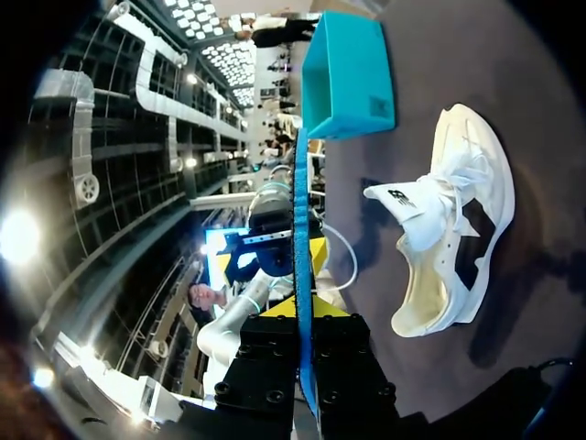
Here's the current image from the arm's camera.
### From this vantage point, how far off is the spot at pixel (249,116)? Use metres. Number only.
7.19

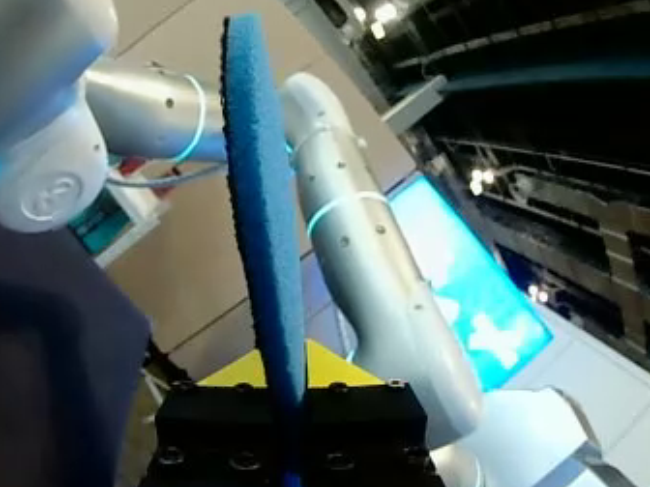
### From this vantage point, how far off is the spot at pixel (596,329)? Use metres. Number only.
7.02

